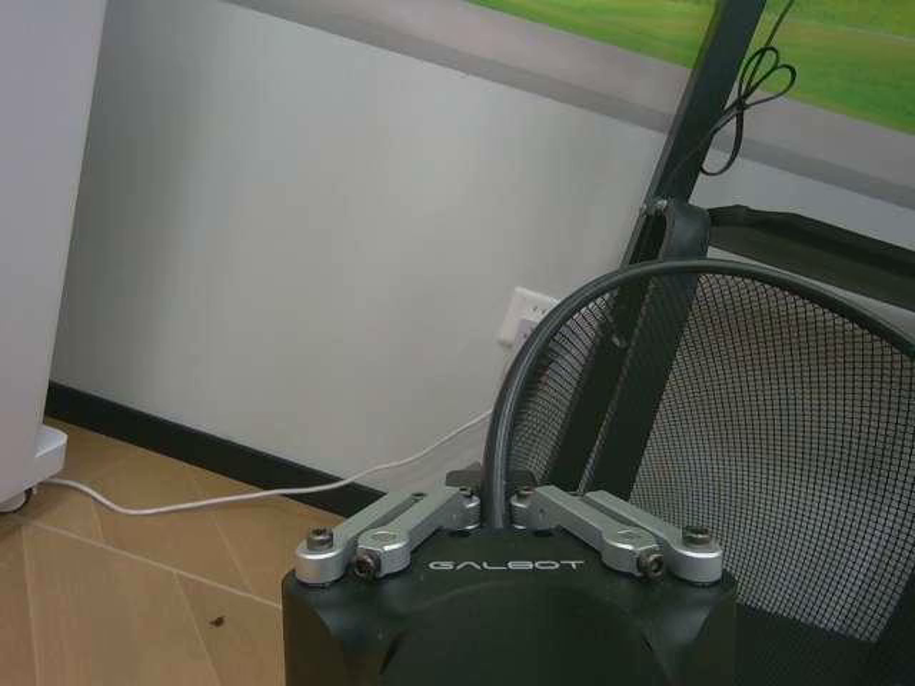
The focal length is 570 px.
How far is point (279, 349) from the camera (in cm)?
86.0
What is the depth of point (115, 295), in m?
0.866
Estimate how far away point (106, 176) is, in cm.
83.1
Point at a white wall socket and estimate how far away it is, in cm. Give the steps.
Position in the image: (529, 306)
Edges: (515, 348), (536, 293)
Apparent span = √((536 - 515)² + (348 - 293)²) = 59 px
Actual span ≈ 8.3 cm
Depth = focal length × actual span / apparent span = 570 × 8.3 / 59 = 80.2 cm
